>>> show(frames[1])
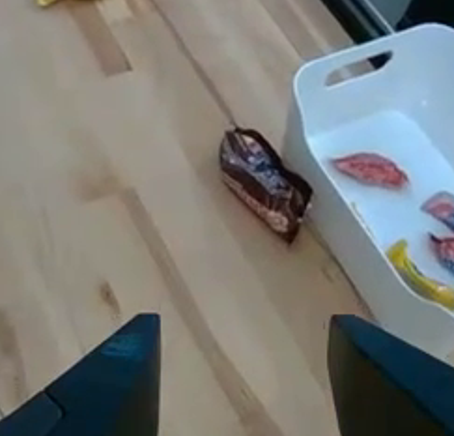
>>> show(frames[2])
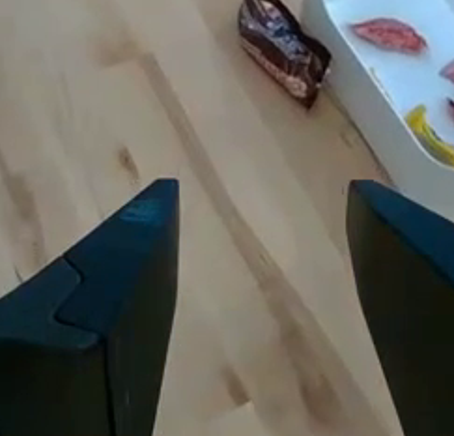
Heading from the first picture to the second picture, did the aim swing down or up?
down
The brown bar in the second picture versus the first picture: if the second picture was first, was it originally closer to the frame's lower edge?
no
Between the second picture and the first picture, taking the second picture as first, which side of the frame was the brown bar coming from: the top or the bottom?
the top
